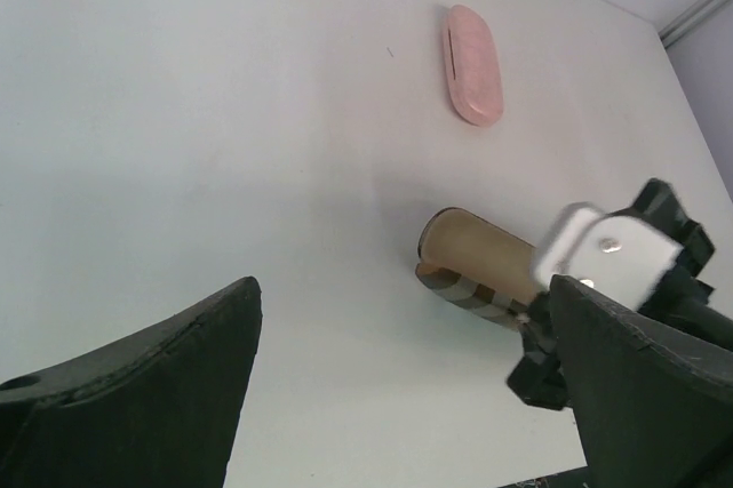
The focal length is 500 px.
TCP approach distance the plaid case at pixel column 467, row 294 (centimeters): 12.1
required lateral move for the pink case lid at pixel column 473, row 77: right
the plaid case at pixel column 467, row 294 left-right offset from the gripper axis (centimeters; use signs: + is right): 4.5
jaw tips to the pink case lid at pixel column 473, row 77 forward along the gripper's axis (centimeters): 37.6
